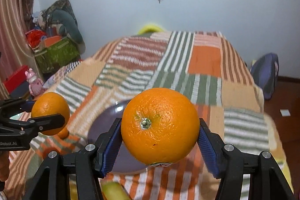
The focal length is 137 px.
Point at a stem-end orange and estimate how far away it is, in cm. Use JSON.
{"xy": [160, 127], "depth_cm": 8.6}
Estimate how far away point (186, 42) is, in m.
0.557
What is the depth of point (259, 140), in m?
0.227
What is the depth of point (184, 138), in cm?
8.5
